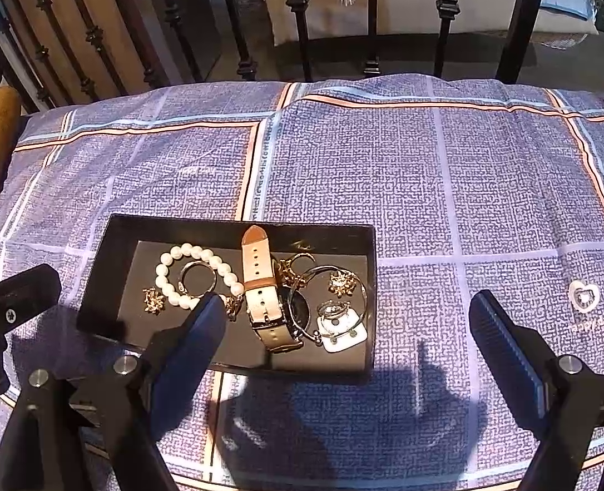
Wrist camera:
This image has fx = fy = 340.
What's the depth to the black tray seen at (152, 226)? Report lengths in centimetres. -> 24.1 cm
What's the depth to point (293, 417)? Report lengths in centimetres. -> 19.9 cm
What's the depth to point (271, 446)? Report lengths in centimetres. -> 19.2 cm
What's the depth to point (315, 459)? Report lengths in centimetres. -> 18.3 cm
What's the depth to point (405, 0)? Report lengths in centimetres. -> 72.8 cm
What's the depth to point (375, 206)? Report lengths in centimetres. -> 25.6 cm
How far is point (365, 350) from me, looking through this camera? Report lengths in centimetres. -> 21.1 cm
What's the distance to point (88, 5) from the camera position? Report lengths in centimetres. -> 45.4 cm
